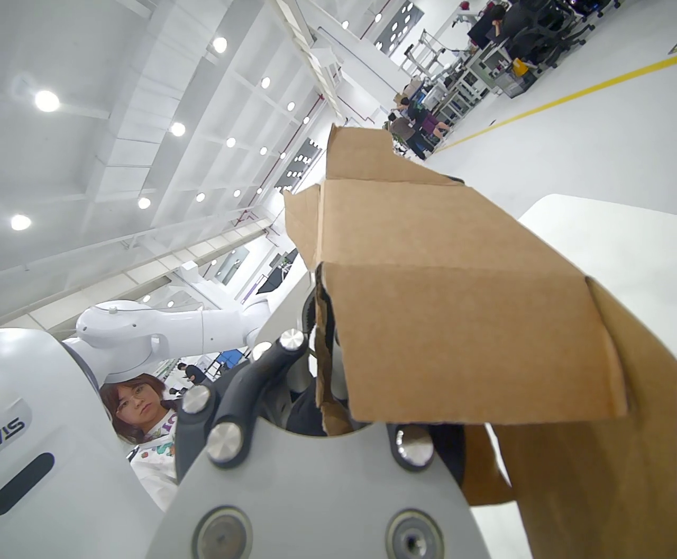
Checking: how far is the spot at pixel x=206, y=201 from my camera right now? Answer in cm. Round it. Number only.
610

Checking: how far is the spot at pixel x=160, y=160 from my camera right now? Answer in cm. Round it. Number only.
444

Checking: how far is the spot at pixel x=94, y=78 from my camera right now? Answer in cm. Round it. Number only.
295

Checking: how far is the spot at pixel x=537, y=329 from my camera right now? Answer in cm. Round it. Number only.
7

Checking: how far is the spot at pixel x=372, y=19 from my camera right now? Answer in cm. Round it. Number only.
520

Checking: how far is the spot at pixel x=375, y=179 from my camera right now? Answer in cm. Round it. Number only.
14

